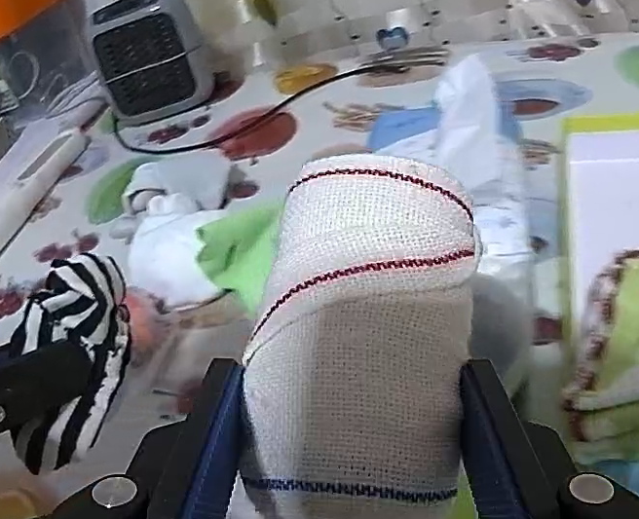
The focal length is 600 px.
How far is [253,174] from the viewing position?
1.533ft

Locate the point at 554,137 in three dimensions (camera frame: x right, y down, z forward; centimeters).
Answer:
(16.5, -8.5, 39.4)

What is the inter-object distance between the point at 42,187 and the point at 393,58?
37.2 cm

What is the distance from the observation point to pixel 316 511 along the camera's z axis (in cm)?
10.7

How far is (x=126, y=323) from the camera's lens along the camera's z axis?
0.625ft

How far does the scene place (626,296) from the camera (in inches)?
8.67

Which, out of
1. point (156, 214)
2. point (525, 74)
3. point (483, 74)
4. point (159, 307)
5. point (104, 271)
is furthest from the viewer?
point (525, 74)

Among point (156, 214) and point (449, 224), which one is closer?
point (449, 224)

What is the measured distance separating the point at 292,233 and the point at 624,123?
30.3cm

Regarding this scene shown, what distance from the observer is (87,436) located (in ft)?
0.570

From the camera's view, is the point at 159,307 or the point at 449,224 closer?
the point at 449,224

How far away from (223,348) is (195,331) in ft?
0.089

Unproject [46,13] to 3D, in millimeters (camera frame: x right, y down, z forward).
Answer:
(-403, -352, 758)

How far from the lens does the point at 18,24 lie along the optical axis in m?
0.694

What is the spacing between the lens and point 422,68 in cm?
53.1

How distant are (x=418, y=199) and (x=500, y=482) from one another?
5.8 cm

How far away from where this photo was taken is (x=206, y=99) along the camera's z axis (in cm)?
61.9

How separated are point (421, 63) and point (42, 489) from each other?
471 millimetres

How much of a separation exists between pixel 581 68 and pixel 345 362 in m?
0.449

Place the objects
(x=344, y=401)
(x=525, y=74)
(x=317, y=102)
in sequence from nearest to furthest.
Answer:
1. (x=344, y=401)
2. (x=525, y=74)
3. (x=317, y=102)

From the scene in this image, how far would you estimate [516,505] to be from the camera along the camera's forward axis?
0.253 ft

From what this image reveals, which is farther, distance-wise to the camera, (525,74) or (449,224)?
(525,74)

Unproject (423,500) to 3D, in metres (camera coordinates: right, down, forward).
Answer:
(0.019, 0.046, 0.107)
